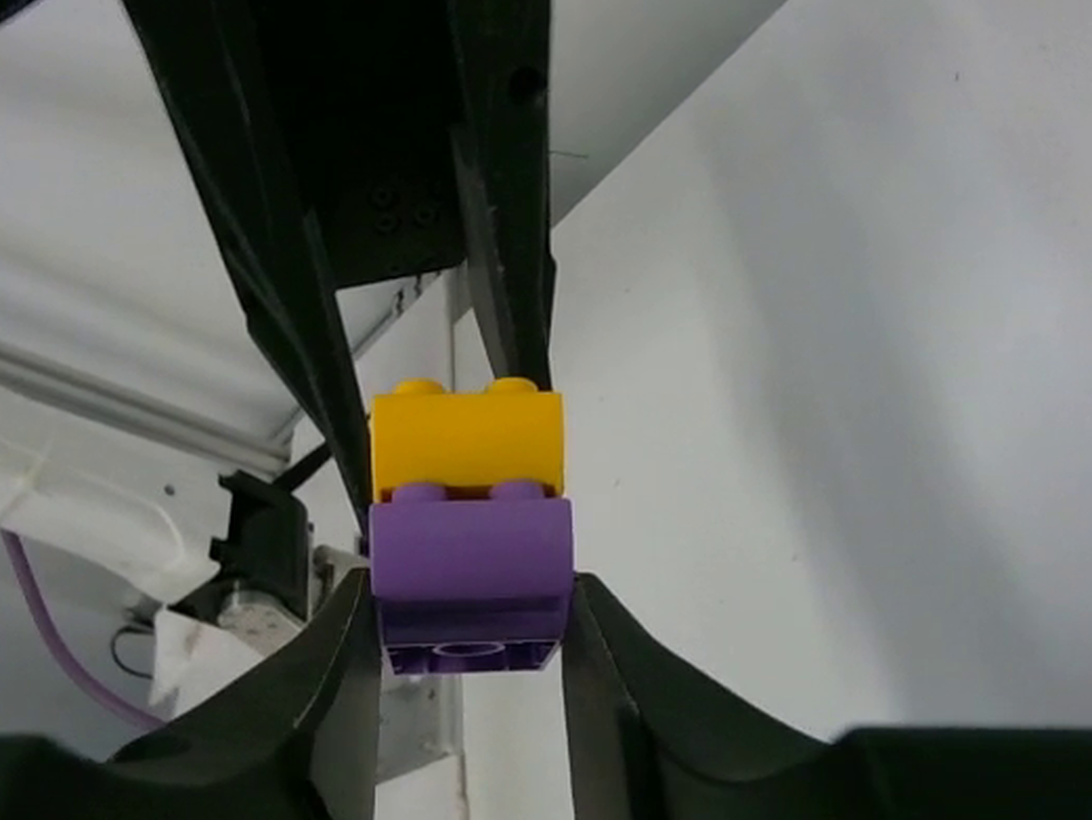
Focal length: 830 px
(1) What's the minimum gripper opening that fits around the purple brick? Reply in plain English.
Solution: Something like 0.031 m.
